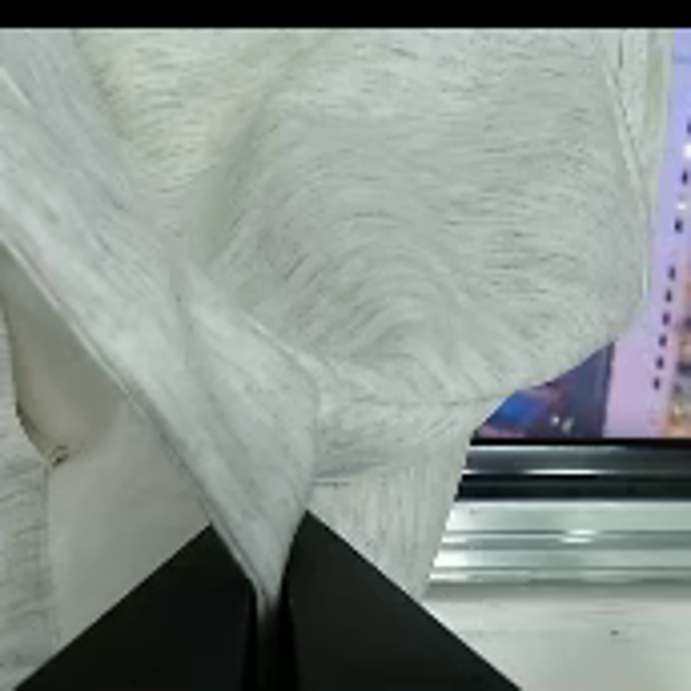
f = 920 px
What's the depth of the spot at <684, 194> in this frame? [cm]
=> It's roughly 38.4 cm from the lens.
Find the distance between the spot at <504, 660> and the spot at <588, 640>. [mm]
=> Roughly 40 mm in a straight line.
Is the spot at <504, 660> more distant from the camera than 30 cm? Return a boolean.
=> true
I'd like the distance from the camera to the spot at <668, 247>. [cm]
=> Roughly 39.0 cm.
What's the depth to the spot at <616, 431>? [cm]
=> Estimated at 41.0 cm.
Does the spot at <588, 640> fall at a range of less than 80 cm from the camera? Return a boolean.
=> true
